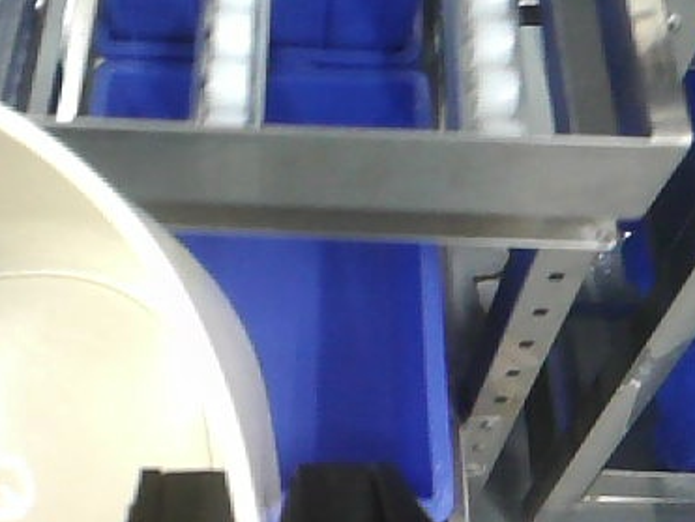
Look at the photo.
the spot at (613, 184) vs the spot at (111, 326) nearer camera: The spot at (111, 326).
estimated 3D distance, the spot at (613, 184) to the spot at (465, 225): 7.5 cm.
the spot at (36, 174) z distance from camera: 13.1 cm.
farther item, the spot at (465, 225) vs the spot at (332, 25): The spot at (332, 25).
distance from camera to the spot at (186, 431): 16.6 cm.
